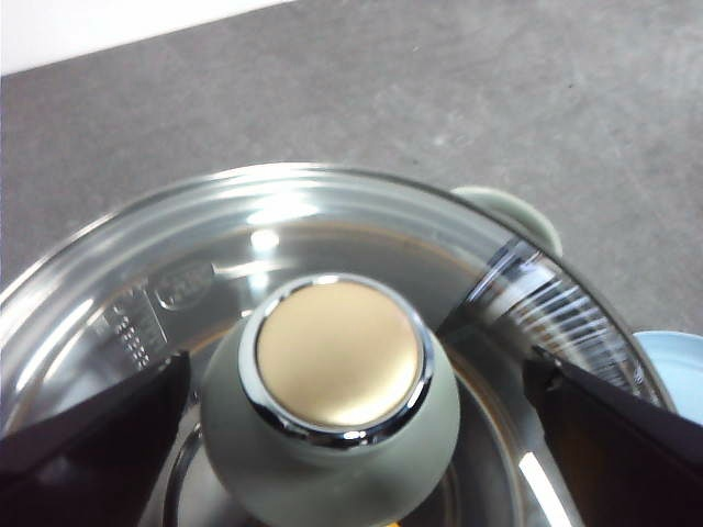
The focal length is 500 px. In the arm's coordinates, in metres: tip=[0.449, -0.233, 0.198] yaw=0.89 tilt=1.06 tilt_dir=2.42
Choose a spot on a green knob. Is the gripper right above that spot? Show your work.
Green knob: pixel (337, 362)
Going straight down, the gripper lands at: (359, 364)
Gap right in the picture ≈ -0.006 m
Gap up in the picture ≈ -0.005 m
Picture right, in the arm's axes = (cos(yaw), sin(yaw)) = (cos(0.89), sin(0.89)) = (0.629, 0.777)
Picture up, in the arm's axes = (-sin(yaw), cos(yaw)) = (-0.777, 0.629)
Move = gap right · picture right + gap up · picture up = -0.006 · (0.629, 0.777) + (-0.005) · (-0.777, 0.629) = (0.000, -0.008) m
New position = tip + move = (0.449, -0.233) + (0.000, -0.008) = (0.449, -0.241) m
Length of the move = √(0.000² + (-0.008)²) = 0.008 m
Lined up (within 0.02 m)? 0.008 < 0.02, so yes
